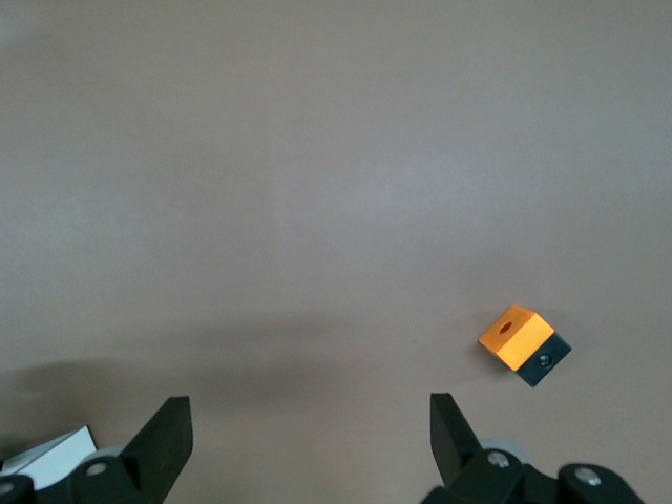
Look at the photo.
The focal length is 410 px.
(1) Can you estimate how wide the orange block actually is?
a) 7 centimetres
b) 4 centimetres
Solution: a)
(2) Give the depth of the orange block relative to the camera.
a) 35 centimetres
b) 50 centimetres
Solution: b)
